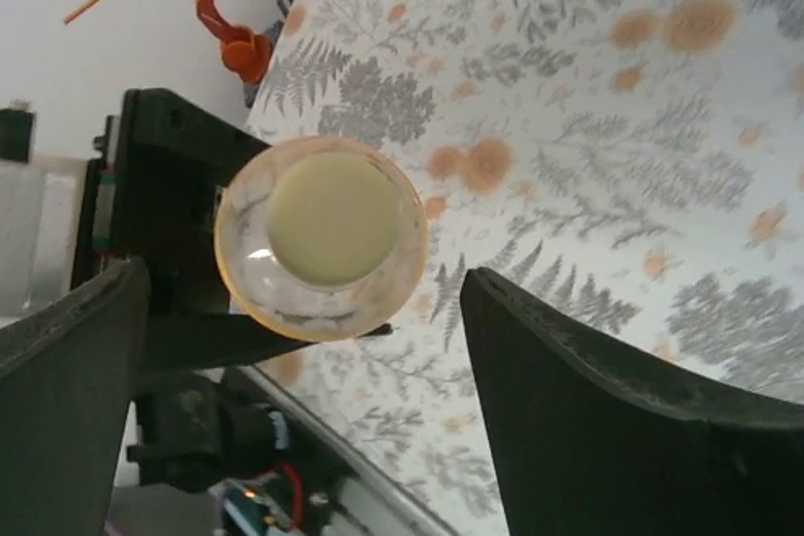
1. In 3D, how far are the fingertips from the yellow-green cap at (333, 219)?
2 centimetres
